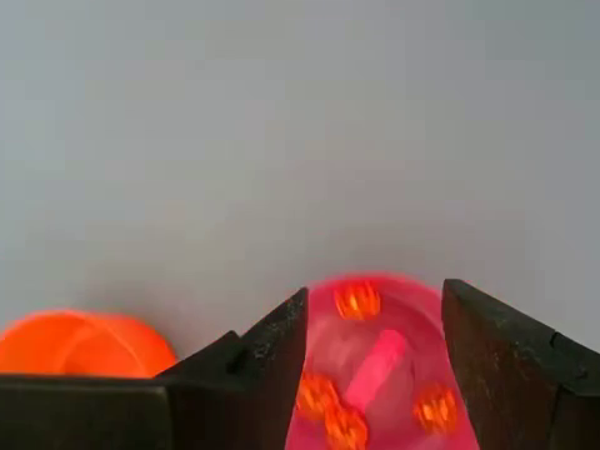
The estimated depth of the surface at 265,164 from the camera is 0.251m.
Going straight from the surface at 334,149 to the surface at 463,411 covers 0.162m.
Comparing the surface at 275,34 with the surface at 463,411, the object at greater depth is the surface at 275,34.
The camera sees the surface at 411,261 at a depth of 0.228m.
